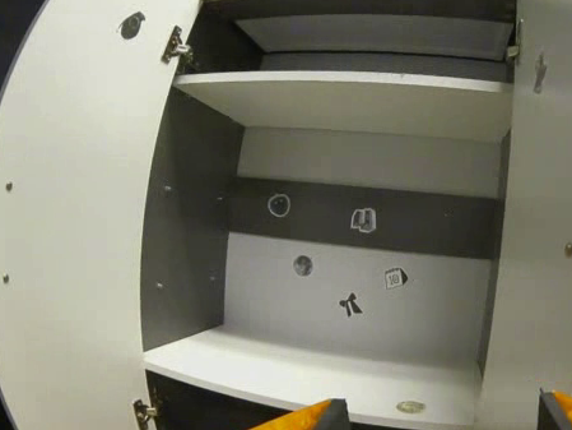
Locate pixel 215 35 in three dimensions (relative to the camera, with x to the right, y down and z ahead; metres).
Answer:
(-0.141, -0.330, 0.625)

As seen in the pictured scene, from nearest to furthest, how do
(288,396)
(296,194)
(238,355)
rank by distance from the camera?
(288,396) < (238,355) < (296,194)

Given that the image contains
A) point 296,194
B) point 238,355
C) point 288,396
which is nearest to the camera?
point 288,396

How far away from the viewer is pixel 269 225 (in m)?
0.816

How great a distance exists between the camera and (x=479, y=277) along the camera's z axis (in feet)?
2.173

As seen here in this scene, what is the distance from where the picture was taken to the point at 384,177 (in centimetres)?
73.6

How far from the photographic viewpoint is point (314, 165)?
78.7 centimetres

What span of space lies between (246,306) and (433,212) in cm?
43.3

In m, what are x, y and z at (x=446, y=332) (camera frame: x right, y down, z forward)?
(0.284, 0.249, 0.680)

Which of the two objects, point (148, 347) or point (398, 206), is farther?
point (398, 206)

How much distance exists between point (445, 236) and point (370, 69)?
1.286 ft

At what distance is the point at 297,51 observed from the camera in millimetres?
784

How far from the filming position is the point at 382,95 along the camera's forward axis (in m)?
0.504

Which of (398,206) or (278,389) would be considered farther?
(398,206)

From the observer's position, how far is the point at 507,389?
261mm

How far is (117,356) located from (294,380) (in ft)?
0.841

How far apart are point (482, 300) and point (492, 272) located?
0.072 m

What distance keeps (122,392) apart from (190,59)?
1.766 ft

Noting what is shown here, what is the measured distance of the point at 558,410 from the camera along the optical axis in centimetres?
10.0

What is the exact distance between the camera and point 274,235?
31.95 inches

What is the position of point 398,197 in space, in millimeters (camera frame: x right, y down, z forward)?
(204, -37, 725)

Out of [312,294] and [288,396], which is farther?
[312,294]

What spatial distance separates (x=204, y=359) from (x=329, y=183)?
1.389 feet
